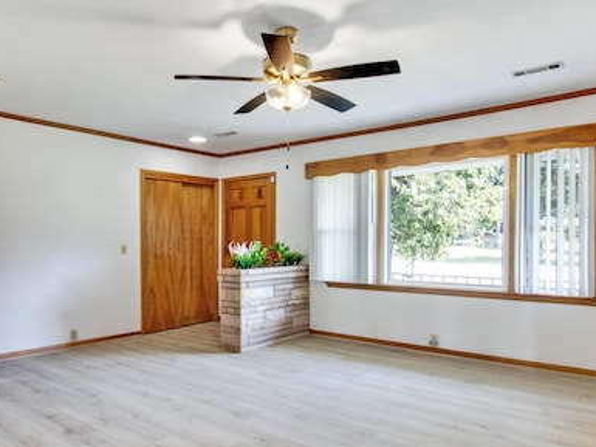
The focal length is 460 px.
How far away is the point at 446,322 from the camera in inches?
194

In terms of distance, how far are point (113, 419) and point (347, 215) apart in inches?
141

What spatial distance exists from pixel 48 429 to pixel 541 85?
4.75 metres

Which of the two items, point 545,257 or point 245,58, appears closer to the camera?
point 245,58

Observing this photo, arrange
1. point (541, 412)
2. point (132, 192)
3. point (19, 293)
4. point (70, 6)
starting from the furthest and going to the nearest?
point (132, 192) → point (19, 293) → point (541, 412) → point (70, 6)

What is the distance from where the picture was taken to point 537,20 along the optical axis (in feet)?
9.77

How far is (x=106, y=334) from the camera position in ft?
18.4

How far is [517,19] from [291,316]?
13.2 feet

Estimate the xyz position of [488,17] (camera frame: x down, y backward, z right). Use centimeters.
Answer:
(-126, -293, 117)

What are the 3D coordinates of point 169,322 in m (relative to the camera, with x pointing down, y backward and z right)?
(1.43, -6.40, -1.84)

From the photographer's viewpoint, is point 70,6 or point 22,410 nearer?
point 70,6

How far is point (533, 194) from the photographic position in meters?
4.40

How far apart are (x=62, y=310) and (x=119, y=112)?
7.80 ft

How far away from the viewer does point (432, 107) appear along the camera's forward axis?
4.77m

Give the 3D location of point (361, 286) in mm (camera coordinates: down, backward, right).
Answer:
(800, -5610, 783)

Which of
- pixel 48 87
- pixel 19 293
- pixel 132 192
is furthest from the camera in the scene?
pixel 132 192

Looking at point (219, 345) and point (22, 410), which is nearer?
point (22, 410)

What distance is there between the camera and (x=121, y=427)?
2969 millimetres

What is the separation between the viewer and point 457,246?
16.6ft

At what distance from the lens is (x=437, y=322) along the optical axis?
4984 mm

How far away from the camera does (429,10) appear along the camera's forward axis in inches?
112

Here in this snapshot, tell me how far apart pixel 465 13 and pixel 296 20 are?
1.02 metres

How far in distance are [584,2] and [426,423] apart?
9.12ft
